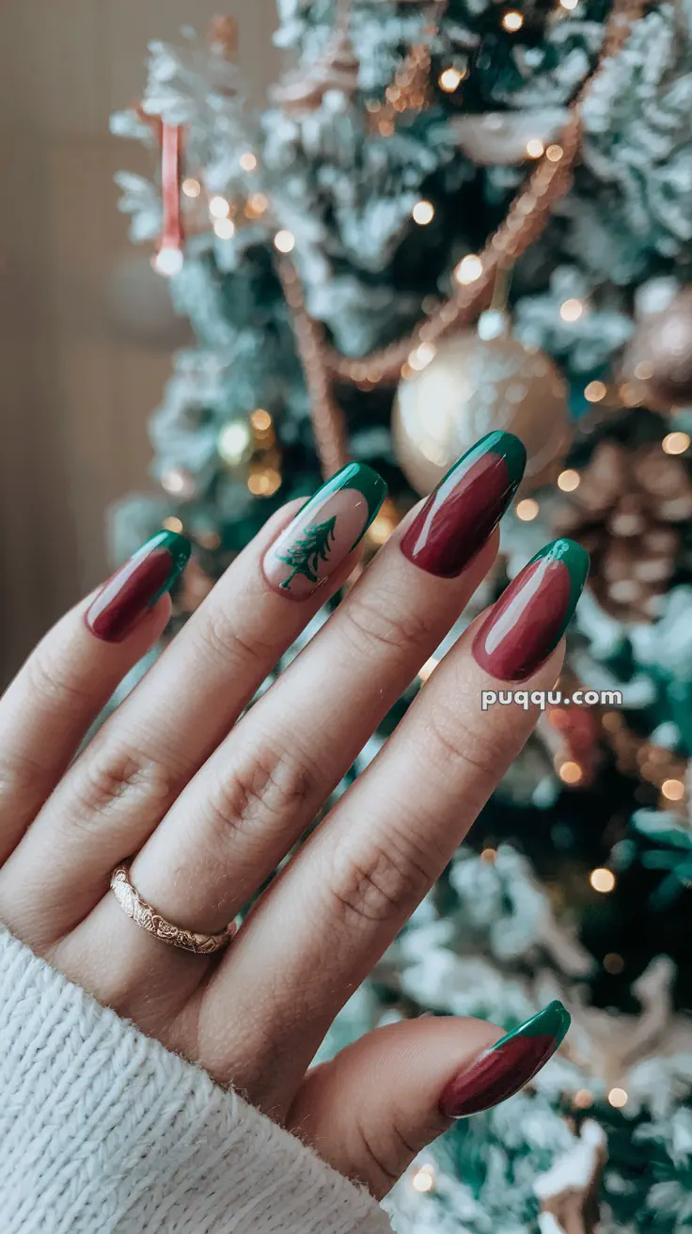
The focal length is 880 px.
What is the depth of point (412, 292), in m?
0.477
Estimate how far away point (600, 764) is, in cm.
44.6
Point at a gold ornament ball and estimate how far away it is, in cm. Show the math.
Location: (480, 407)
Opposite edges: (392, 423), (566, 392)
Apparent size = √((566 − 392)² + (423 − 392)²) = 177 px
Actual size ≈ 8.0 cm
Depth = focal length × actual size / apparent size = 880 × 8.0 / 177 = 39.8 cm
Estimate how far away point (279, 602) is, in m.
0.318
